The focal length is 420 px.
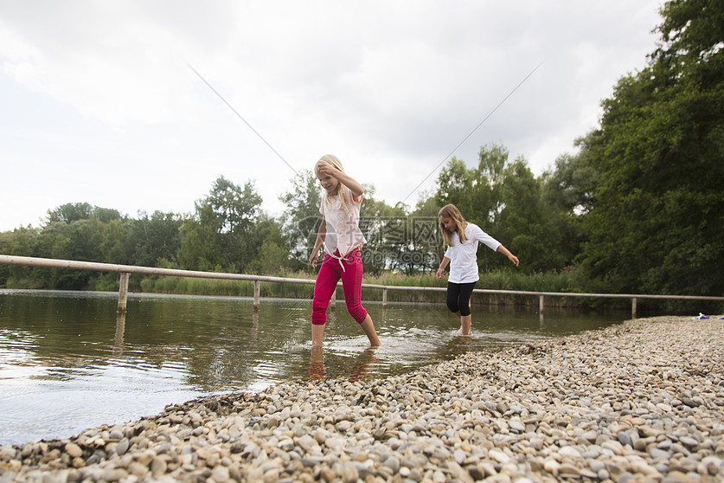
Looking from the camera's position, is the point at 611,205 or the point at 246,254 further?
the point at 246,254

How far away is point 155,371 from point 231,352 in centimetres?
98

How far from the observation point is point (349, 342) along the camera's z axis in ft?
16.5

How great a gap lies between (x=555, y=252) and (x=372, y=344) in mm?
27103

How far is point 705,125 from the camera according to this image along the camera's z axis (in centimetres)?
1402

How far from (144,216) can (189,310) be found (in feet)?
171

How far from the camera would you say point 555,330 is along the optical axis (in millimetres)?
7577

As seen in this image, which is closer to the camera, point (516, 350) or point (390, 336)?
point (516, 350)

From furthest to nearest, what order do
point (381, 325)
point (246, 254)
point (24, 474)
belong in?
point (246, 254), point (381, 325), point (24, 474)

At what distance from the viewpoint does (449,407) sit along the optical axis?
217 cm

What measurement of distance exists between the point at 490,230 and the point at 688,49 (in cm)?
1721

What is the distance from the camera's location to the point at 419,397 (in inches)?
92.7

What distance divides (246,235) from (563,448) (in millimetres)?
44860

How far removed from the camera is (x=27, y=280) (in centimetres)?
2994

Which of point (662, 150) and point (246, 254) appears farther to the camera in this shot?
point (246, 254)

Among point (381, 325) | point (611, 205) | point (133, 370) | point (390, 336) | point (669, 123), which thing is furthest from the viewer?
point (611, 205)

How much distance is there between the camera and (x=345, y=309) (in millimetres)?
10879

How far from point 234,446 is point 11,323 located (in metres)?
5.97

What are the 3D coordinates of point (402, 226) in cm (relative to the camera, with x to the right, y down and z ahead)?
(402, -149, 4154)

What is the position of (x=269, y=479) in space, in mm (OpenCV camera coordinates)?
(-291, 749, 1323)

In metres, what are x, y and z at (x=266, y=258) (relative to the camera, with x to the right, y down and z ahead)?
(-7.48, 1.33, 33.07)

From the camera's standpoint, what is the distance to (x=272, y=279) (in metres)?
8.40

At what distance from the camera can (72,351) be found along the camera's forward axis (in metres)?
3.70
